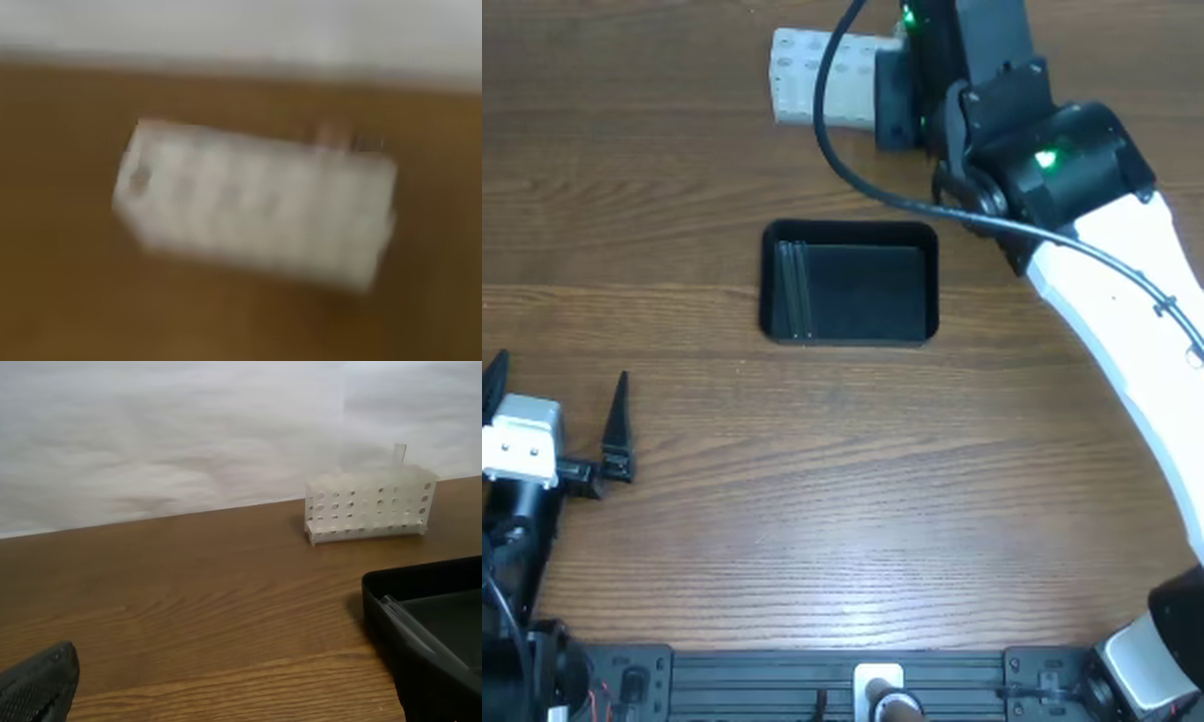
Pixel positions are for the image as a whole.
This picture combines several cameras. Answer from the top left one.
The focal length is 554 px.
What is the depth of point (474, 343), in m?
0.399
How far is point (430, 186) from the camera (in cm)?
45.0
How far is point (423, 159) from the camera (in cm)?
45.9
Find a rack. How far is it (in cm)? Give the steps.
Position in the image: (258, 205)
Opposite edges: (119, 169), (394, 224)
Size in pixels = sqrt((394 - 119)**2 + (224 - 169)**2) = 280 px
Real size ~ 18.4 cm
Distance = focal length * real size / size in pixels = 554 * 18.4 / 280 = 36.4 cm
